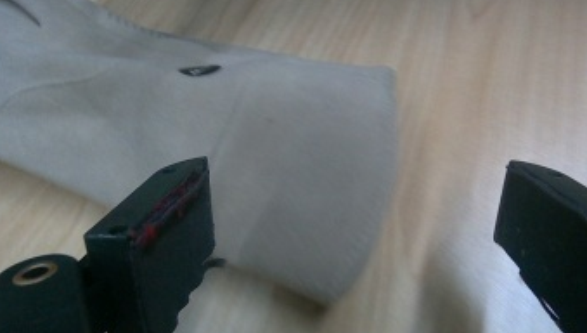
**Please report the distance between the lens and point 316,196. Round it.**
About 0.13 metres.

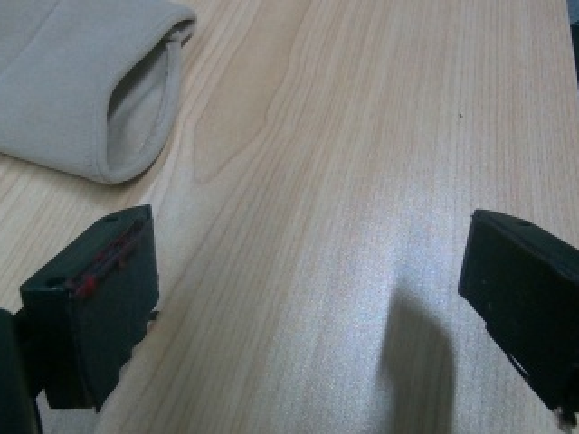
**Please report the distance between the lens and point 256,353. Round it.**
About 0.10 metres.

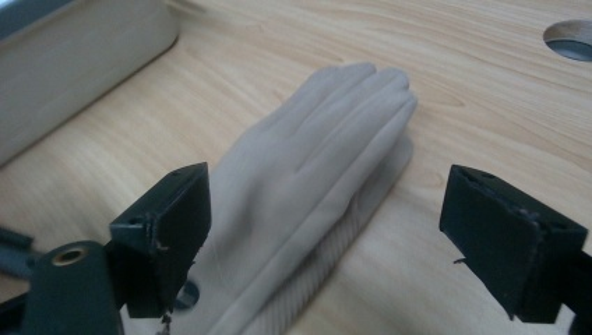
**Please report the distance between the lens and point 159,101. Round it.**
About 0.26 metres.

